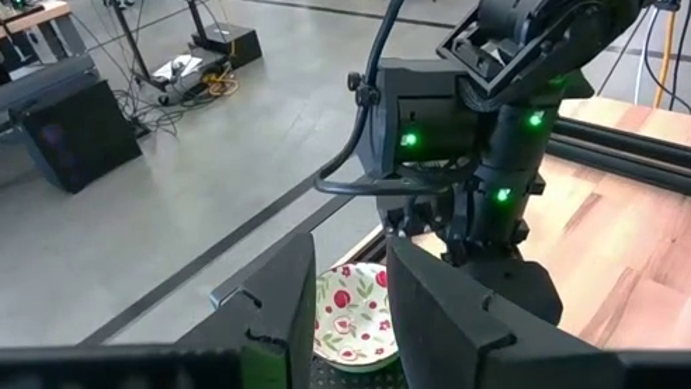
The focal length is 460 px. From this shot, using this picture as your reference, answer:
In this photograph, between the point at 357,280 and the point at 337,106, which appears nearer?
the point at 357,280

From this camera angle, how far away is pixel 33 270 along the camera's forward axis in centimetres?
197.0

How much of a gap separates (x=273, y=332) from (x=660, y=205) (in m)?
0.63

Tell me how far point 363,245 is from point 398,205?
0.759 feet

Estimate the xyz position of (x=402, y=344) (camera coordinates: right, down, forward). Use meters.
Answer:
(0.011, 0.030, 0.093)

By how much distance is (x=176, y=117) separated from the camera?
2.95 metres

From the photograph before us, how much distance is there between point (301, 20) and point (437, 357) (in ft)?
13.96

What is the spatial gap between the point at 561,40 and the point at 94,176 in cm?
276.2

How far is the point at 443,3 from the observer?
12.392ft

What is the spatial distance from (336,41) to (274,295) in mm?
3642

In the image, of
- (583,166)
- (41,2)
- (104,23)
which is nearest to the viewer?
(583,166)

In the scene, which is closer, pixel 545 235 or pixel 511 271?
pixel 511 271

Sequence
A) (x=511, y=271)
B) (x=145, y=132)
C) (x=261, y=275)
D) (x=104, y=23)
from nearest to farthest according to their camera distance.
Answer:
(x=261, y=275) < (x=511, y=271) < (x=145, y=132) < (x=104, y=23)

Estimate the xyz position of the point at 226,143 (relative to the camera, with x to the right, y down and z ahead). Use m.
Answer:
(-0.687, -0.292, 2.579)

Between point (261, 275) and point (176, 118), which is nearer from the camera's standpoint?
point (261, 275)

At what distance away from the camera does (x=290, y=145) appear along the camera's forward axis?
245.2 cm

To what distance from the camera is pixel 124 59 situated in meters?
3.54

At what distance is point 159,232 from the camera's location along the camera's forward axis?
205.0 cm

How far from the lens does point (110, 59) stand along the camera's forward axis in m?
3.52

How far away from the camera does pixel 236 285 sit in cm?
36.5

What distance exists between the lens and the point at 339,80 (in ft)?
9.78

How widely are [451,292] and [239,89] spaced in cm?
325.3

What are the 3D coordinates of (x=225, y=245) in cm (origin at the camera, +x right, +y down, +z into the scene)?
(-51.1, 21.4, 191.0)
